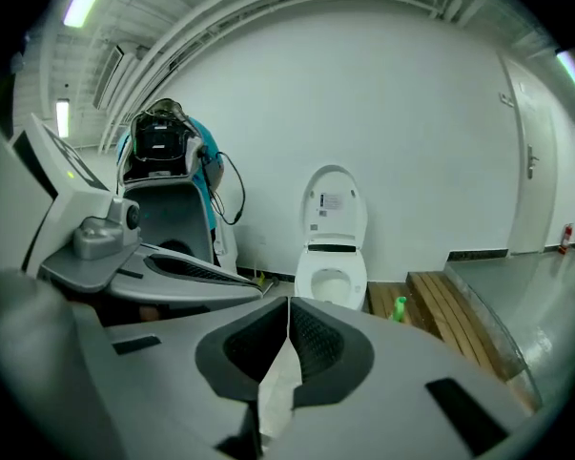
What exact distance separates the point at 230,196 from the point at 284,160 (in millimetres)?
605

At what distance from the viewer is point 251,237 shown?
134.2 centimetres

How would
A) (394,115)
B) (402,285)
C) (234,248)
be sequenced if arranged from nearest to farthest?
1. (394,115)
2. (402,285)
3. (234,248)

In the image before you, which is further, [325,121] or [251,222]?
[251,222]

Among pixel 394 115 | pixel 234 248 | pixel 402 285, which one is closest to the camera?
pixel 394 115

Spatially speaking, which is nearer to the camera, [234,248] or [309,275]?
[309,275]

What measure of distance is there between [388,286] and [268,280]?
1.121m

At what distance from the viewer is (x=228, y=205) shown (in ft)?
4.297

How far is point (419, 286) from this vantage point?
0.764m

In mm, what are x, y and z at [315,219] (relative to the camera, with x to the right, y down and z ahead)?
(190, -76, 975)

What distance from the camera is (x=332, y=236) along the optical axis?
3.117ft

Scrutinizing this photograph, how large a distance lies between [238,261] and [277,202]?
82.5 cm

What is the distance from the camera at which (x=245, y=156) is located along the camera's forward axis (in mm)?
1085

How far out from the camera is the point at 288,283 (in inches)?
54.79

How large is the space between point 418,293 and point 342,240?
0.678m

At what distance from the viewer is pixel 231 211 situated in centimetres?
131.8

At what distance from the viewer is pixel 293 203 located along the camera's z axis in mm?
1087

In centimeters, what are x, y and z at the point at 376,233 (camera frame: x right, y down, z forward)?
(64.2, 2.3, 94.2)

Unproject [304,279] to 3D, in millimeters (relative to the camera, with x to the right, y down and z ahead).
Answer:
(91, 264, 744)

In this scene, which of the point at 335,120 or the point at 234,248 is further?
the point at 234,248

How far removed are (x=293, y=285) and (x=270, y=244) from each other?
47.4 centimetres

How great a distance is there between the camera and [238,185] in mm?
1195

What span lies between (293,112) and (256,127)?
0.301m
